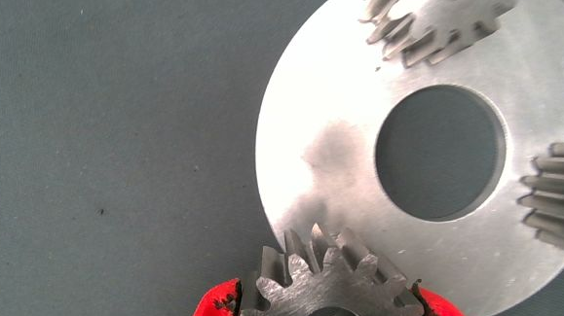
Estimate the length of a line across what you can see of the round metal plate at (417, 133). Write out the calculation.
Actual span ~ 10.7 cm
Endpoints: (262, 107), (541, 154)
Apparent span = sqrt((541 - 262)**2 + (154 - 107)**2) = 283 px
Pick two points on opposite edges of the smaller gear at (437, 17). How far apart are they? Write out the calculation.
Actual span ~ 4.2 cm
Endpoints: (363, 17), (497, 17)
Apparent span = 497 - 363 = 134 px
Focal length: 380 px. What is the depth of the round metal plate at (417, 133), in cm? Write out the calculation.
Distance from the camera = focal length * actual span / apparent span = 380 * 10.7 / 283 = 14.4 cm
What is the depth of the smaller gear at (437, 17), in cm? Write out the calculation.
Distance from the camera = focal length * actual span / apparent span = 380 * 4.2 / 134 = 11.9 cm
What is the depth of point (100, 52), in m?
0.138
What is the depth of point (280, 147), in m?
0.139
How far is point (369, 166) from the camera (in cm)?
14.2
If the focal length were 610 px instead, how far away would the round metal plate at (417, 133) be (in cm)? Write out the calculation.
Distance from the camera = focal length * actual span / apparent span = 610 * 10.7 / 283 = 23.1 cm
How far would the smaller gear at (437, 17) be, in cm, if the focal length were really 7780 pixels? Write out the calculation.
Distance from the camera = focal length * actual span / apparent span = 7780 * 4.2 / 134 = 243.9 cm
